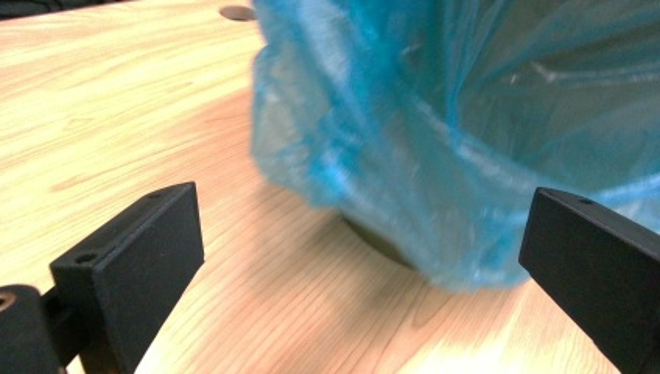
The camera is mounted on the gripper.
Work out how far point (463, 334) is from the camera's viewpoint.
0.199 meters
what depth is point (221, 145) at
0.273 meters
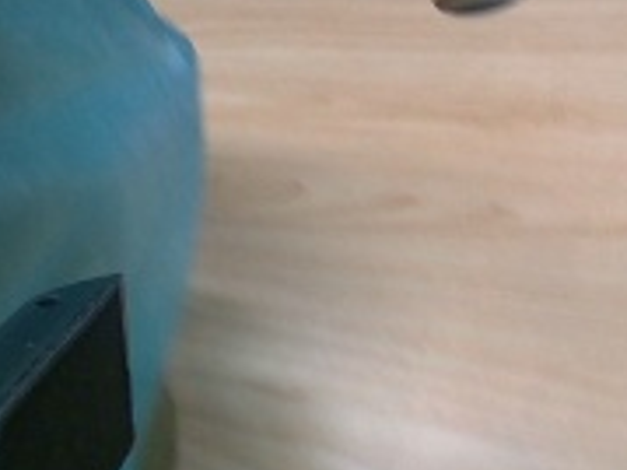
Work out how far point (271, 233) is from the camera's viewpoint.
0.301 meters
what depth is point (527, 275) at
0.251 meters
